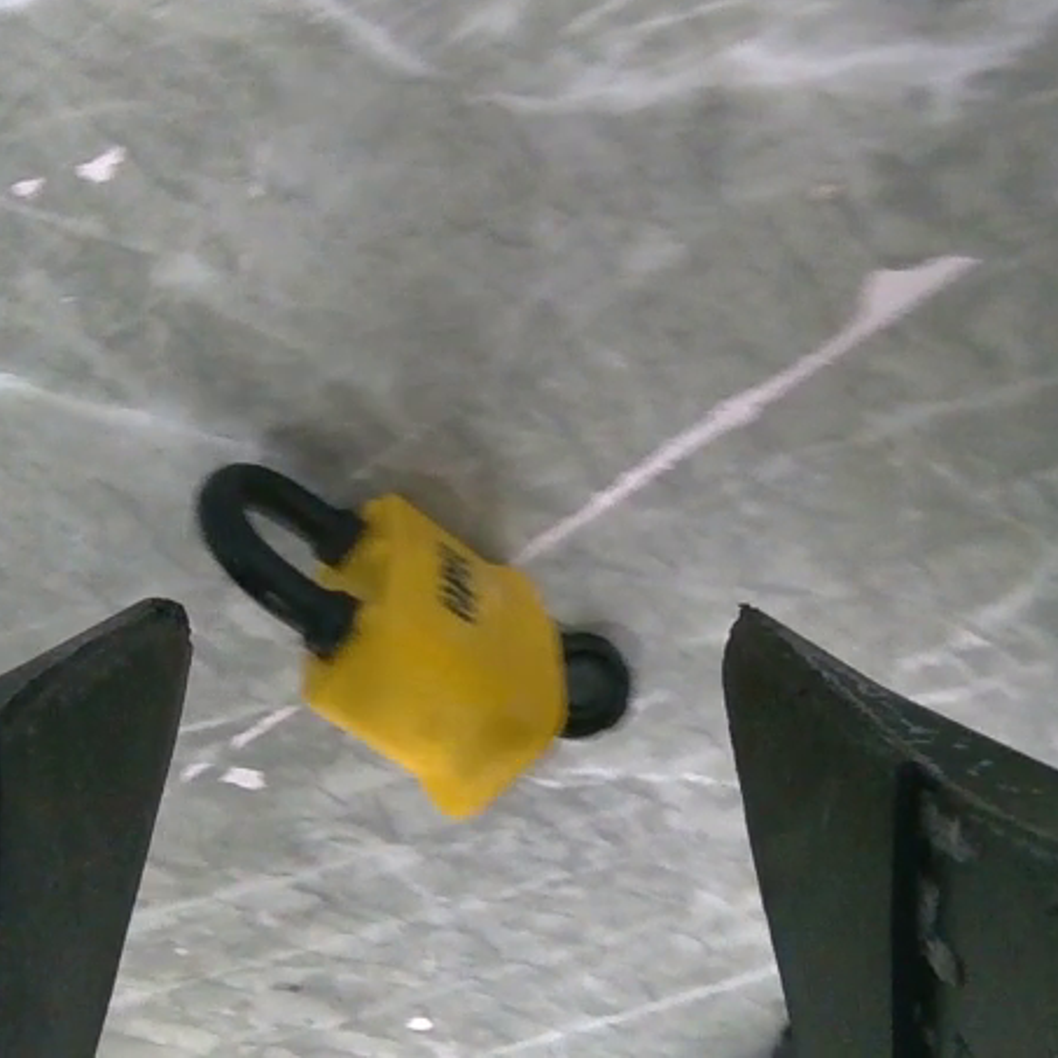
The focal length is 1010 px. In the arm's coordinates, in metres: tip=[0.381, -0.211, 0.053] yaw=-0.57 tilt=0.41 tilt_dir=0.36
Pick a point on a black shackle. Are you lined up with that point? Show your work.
Black shackle: pixel (246, 486)
Spot straight below the gripper: (436, 571)
Error right in the picture ≈ -0.027 m
Error up in the picture ≈ 0.011 m
Picture right, in the arm's axes = (cos(yaw), sin(yaw)) = (cos(-0.57), sin(-0.57)) = (0.842, -0.540)
Picture up, in the arm's axes = (-sin(yaw), cos(yaw)) = (0.540, 0.842)
Move = error right × picture right + error up × picture up = -0.027 × (0.842, -0.540) + 0.011 × (0.540, 0.842) = (-0.017, 0.024) m
New position = tip + move = (0.381, -0.211) + (-0.017, 0.024) = (0.364, -0.187) m
Length of the move = √((-0.017)² + 0.024²) = 0.029 m
Lined up (within 0.02 m)? 0.029 ≥ 0.02, so no
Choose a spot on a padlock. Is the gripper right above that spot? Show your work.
Padlock: pixel (451, 678)
Spot straight below the gripper: (436, 571)
Error right in the picture ≈ 0.000 m
Error up in the picture ≈ -0.009 m
Picture right, in the arm's axes = (cos(yaw), sin(yaw)) = (cos(-0.57), sin(-0.57)) = (0.842, -0.540)
Picture up, in the arm's axes = (-sin(yaw), cos(yaw)) = (0.540, 0.842)
Move = error right × picture right + error up × picture up = 0.000 × (0.842, -0.540) + (-0.009) × (0.540, 0.842) = (-0.005, -0.008) m
New position = tip + move = (0.381, -0.211) + (-0.005, -0.008) = (0.376, -0.219) m
Length of the move = √((-0.005)² + (-0.008)²) = 0.009 m
Lined up (within 0.02 m)? 0.009 < 0.02, so yes
